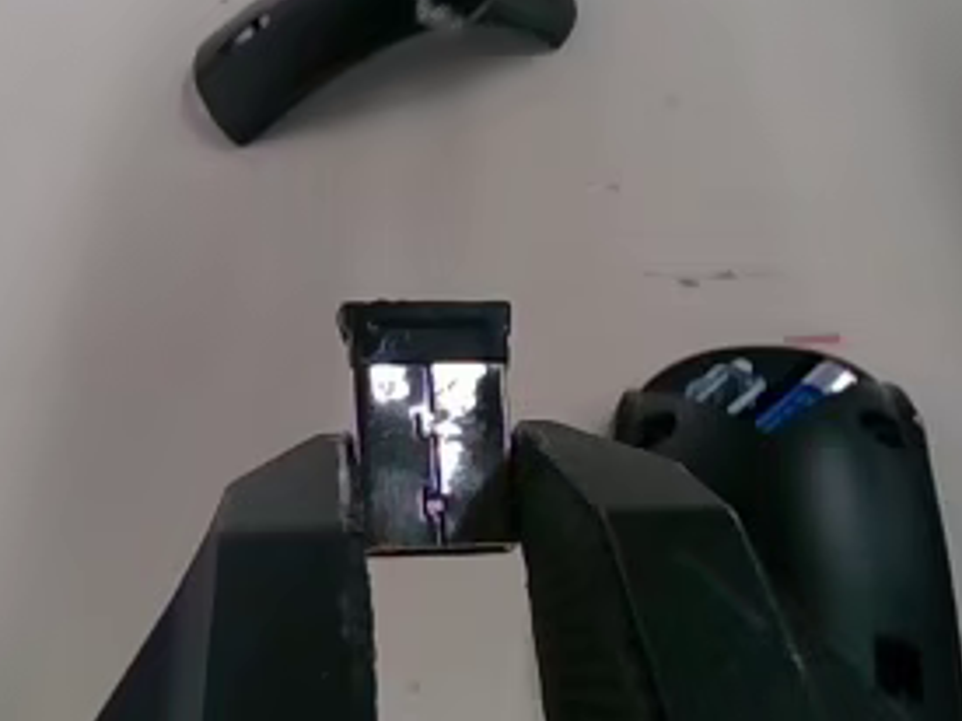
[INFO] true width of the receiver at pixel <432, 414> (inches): 0.4
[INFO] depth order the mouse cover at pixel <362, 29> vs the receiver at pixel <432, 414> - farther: mouse cover
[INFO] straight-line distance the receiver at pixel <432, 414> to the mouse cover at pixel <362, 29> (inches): 11.6
